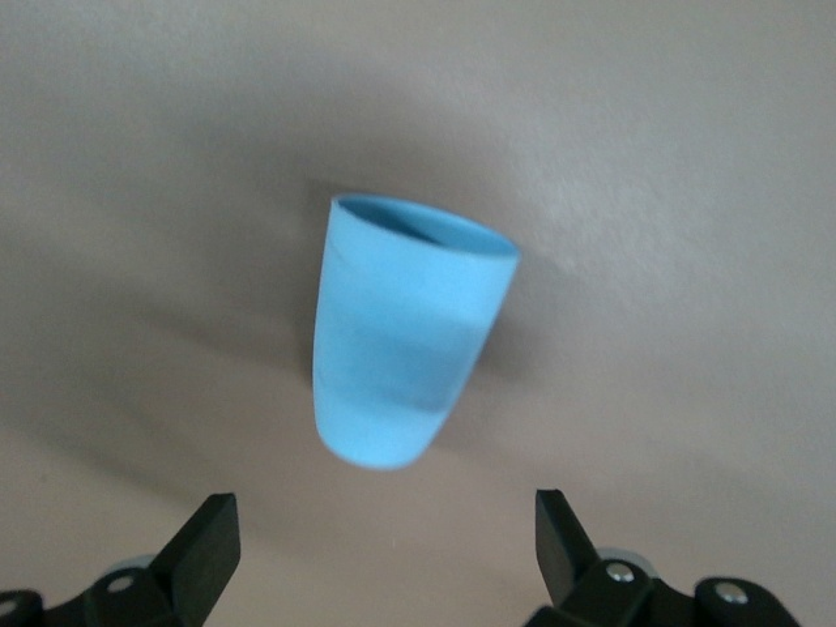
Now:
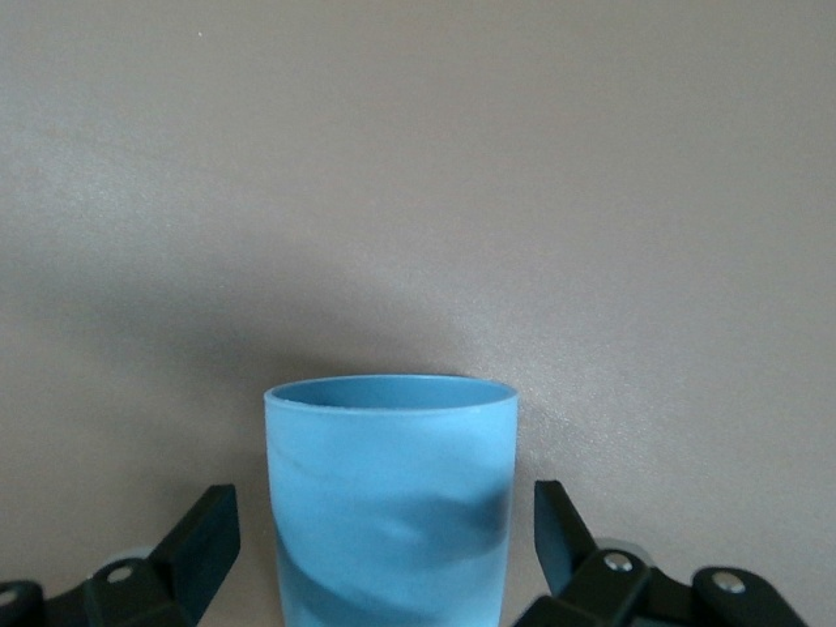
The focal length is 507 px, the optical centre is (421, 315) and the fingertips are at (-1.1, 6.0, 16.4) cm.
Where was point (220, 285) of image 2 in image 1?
[309, 112]
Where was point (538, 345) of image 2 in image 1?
[583, 166]
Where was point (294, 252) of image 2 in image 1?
[371, 81]
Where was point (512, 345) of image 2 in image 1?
[559, 166]
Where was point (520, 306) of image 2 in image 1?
[570, 130]
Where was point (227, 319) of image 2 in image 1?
[317, 142]
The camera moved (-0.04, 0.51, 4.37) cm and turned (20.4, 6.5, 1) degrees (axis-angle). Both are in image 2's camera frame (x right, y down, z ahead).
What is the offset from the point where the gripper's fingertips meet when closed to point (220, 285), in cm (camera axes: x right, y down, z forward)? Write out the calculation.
Same point in image 1: (309, 112)
Lens distortion: small
Without the rotation = (309, 112) rotated by (-20.4, -6.5, -1) degrees = (255, 302)
Shift in x = 255 - 220 = 35 px
Pixels from centre = 255 - 421 = -166 px
Depth = (focal length * move right - pixels from centre * move ahead) / shift = (507 * (-0.04) - (-166) * 4.37) / 35 = (-20.28 - (-725.42)) / 35 = 705.14 / 35 = 20.1 cm
Right of the camera = (x - centre x) * depth / focal length = (220 - 421) * 20.1 / 507 = -8.0 cm
Down from the camera = (y - centre y) * depth / focal length = (285 - 315) * 20.1 / 507 = -1.2 cm
From the fingertips = (right, down, depth) - fingertips = (-8.0, -1.2, 20.1) - (-1.1, 6.0, 16.4) = (-6.9, -7.2, 3.7) cm
Would closing now pinch that exact spot? no
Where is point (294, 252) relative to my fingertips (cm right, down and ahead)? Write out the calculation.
Same point in image 1: (371, 81)
Lens distortion: small, but the shift is too small to rely on once the turn is undone
Depth ≈ 20.0 cm
Right of the camera = (x - centre x) * depth / focal length = (294 - 421) * 20.0 / 507 = -5.0 cm
Down from the camera = (y - centre y) * depth / focal length = (252 - 315) * 20.0 / 507 = -2.5 cm
From the fingertips = (right, down, depth) - fingertips = (-5.0, -2.5, 20.0) - (-1.1, 6.0, 16.4) = (-3.9, -8.5, 3.6) cm
Would closing now pinch that exact spot? no
